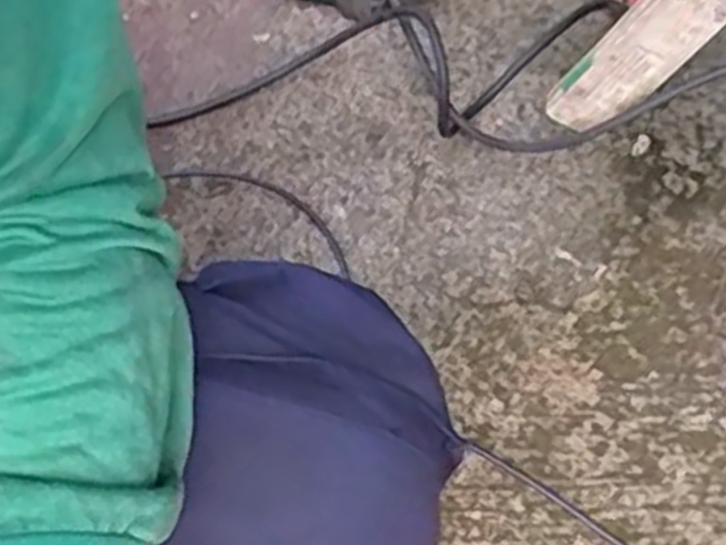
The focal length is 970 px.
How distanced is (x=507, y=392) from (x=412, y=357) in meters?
0.284

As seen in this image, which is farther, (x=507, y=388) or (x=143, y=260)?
(x=507, y=388)

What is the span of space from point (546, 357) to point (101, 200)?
0.470 m

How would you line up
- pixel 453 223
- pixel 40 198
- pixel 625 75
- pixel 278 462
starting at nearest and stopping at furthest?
pixel 40 198, pixel 278 462, pixel 625 75, pixel 453 223

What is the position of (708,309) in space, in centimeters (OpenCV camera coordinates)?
(24.5, 2.7, 74.9)

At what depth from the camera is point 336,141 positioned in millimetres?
828

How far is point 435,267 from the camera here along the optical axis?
0.767 metres

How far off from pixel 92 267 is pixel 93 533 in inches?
3.50

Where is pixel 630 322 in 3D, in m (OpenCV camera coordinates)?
(0.191, 0.036, 0.742)

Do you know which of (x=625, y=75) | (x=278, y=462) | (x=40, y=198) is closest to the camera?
(x=40, y=198)

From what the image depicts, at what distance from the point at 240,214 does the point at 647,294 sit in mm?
318

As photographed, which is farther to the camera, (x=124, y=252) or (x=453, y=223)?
(x=453, y=223)

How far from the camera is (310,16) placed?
0.900 metres

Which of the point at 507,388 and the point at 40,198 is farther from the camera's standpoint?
the point at 507,388

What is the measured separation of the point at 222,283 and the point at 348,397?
3.48 inches

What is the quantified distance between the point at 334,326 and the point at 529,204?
1.258 ft

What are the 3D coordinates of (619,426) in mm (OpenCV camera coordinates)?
(174, 107, 709)

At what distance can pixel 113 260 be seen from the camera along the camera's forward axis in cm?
32.9

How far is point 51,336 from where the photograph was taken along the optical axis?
0.311 meters

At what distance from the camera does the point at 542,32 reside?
88.0 cm

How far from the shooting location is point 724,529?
2.225 ft

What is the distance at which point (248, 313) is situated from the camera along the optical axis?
437mm

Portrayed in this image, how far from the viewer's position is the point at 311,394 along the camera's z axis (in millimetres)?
402
